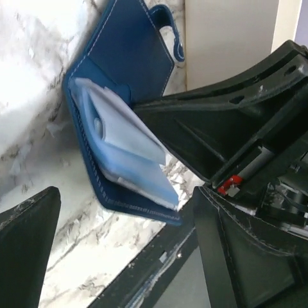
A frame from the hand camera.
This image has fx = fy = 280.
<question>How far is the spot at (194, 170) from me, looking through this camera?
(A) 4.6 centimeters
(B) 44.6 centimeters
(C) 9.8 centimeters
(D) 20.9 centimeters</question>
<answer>(D) 20.9 centimeters</answer>
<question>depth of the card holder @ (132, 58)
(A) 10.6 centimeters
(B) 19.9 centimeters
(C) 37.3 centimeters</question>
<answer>(B) 19.9 centimeters</answer>
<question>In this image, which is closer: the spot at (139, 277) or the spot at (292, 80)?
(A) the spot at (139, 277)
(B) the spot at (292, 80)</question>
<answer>(B) the spot at (292, 80)</answer>
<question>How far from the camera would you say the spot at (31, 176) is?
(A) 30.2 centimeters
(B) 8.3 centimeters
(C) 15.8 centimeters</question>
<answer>(C) 15.8 centimeters</answer>
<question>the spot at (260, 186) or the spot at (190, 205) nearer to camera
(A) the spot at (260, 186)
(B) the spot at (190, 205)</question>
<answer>(A) the spot at (260, 186)</answer>
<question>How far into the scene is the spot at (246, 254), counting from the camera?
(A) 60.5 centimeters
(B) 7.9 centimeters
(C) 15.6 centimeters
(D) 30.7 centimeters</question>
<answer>(B) 7.9 centimeters</answer>
